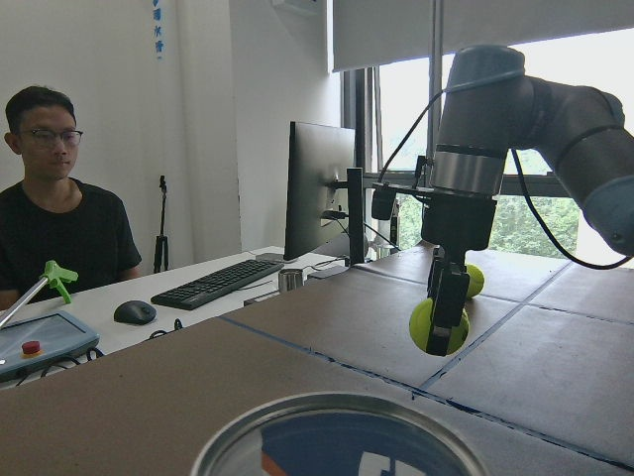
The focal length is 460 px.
Say the depth of the spot at (604,276). Give it in cm.
In this image, the depth of the spot at (604,276) is roughly 102 cm.
How far off is the spot at (533,428) from whoever took this picture (cm)?
The spot at (533,428) sits 48 cm from the camera.
is the spot at (230,287) closer than 60 cm to the camera
(Y/N)
N
From where the camera sits, does the spot at (276,391) lie nearer than the spot at (361,310)? (Y/N)
Y
From this vantage point, how far off is the spot at (493,302) (cm)?
The spot at (493,302) sits 87 cm from the camera.
How far is the spot at (200,96) from me, looking through this camera (cm)?
From the lens, the spot at (200,96) is about 244 cm away.
